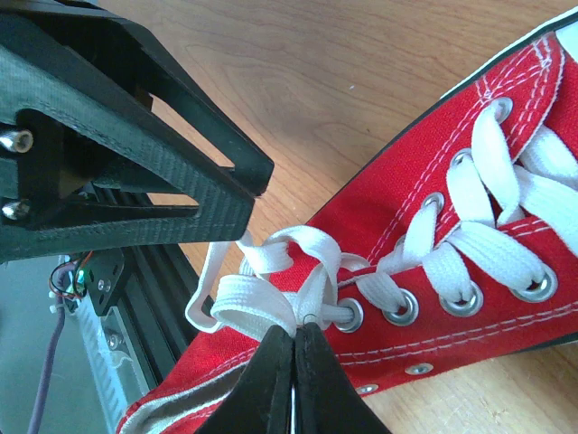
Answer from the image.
1. distance camera the point at (21,296)
Write numbers in words.
Fifty-one centimetres
2. i need the depth for the point at (415,49)
Write numbers in words.
Sixteen centimetres
3. Distance between the point at (161,113) and the point at (135,415) please
Write numbers in words.
Twenty-four centimetres
